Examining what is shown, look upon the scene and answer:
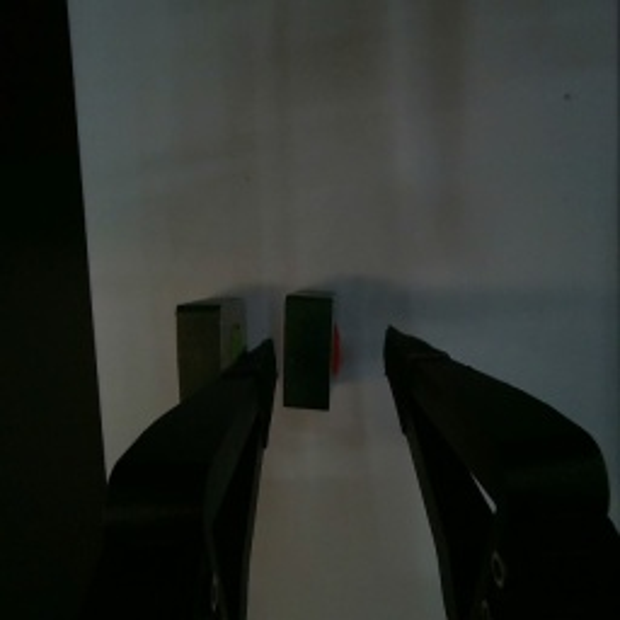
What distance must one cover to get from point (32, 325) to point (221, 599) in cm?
20.0

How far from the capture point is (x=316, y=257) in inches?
7.69

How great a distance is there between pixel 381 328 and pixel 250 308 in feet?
0.225

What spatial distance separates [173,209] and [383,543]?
17.4 cm

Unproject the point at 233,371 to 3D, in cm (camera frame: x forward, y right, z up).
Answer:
(11.5, -2.4, -1.4)

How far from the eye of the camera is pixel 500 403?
88 mm

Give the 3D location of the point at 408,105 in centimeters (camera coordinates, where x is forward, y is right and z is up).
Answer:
(18.6, 4.7, 7.6)

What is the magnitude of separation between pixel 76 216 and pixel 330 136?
145 mm

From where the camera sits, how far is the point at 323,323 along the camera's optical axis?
0.164 meters

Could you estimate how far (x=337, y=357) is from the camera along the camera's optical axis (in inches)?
7.69

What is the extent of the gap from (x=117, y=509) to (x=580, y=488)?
0.087 metres

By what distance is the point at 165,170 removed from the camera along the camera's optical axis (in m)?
0.203

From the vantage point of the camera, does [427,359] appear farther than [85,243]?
No

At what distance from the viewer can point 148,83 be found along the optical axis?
201mm

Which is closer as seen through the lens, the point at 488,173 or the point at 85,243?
the point at 488,173

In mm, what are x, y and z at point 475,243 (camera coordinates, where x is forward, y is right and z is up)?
(186, 81, 25)

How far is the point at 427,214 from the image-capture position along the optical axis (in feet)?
0.616

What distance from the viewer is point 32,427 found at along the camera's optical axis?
0.221 meters

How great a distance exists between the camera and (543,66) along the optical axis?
0.178 meters

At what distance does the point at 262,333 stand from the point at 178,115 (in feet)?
0.321

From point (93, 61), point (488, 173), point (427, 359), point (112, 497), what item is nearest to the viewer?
point (112, 497)

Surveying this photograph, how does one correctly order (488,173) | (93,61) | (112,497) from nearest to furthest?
(112,497) < (488,173) < (93,61)
